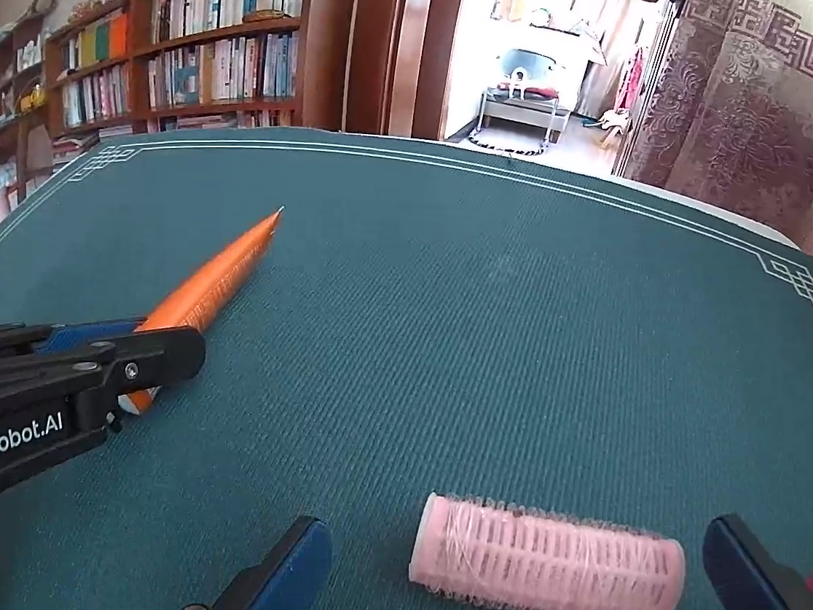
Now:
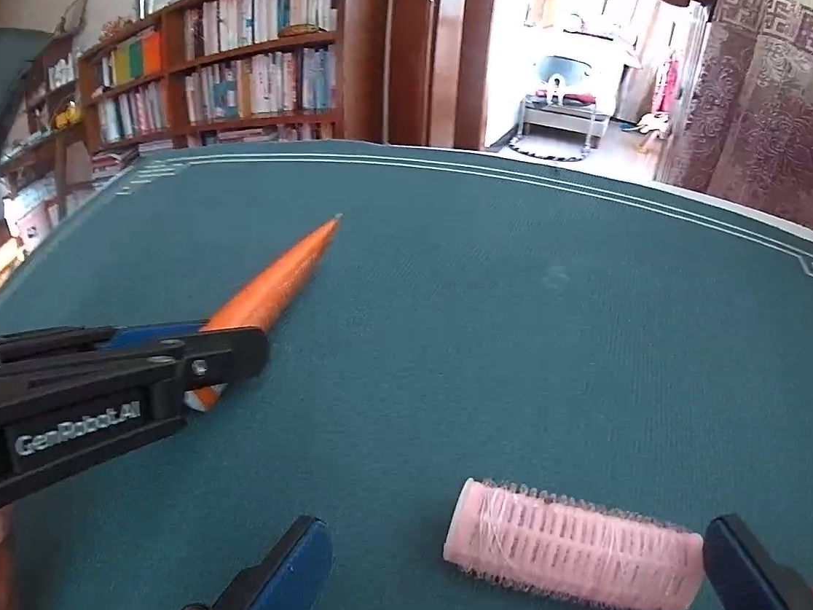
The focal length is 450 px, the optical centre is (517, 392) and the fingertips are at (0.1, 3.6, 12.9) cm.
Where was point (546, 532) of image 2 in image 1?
[517, 547]
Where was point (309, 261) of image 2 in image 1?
[251, 255]
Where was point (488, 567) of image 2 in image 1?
[457, 586]
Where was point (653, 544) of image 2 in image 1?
[630, 554]
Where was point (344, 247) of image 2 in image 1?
[288, 240]
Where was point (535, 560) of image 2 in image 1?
[507, 577]
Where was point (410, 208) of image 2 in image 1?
[361, 198]
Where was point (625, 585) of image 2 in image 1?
[603, 598]
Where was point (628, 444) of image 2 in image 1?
[593, 448]
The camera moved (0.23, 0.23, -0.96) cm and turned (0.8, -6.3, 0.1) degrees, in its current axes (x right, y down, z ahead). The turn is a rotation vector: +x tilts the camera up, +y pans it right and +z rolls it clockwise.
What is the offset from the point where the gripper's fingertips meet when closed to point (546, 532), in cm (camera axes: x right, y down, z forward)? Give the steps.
Match in image 1: (517, 547)
Lens distortion: small
With the camera's turn undone = (517, 547) rotated by (-0.8, 6.3, -0.1) degrees = (567, 555)
Parallax in y = 555 - 532 = 23 px
Pixels from centre = 555 - 392 = 163 px
Depth = (focal length * move down - pixels from centre * move ahead) / parallax = (450 * 0.23 - 163 * (-0.96)) / 23 = (103.5 - (-156.48)) / 23 = 259.98 / 23 = 11.3 cm
Right of the camera ~ 0.7 cm
Down from the camera ~ 3.7 cm
Offset = (right, down, depth) - fingertips = (0.7, 3.7, 11.3) - (0.1, 3.6, 12.9) = (0.6, 0.1, -1.6) cm
Is that point where the fingertips would close? yes
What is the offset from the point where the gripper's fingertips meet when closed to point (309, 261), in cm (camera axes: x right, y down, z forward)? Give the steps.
Match in image 1: (251, 255)
Lens distortion: too large to triangulate
Depth by eye ~ 17.5 cm
Right of the camera ~ -9.0 cm
Down from the camera ~ -5.7 cm
Offset = (right, down, depth) - fingertips = (-9.0, -5.7, 17.5) - (0.1, 3.6, 12.9) = (-9.1, -9.3, 4.6) cm
Is that point where the fingertips would close? no
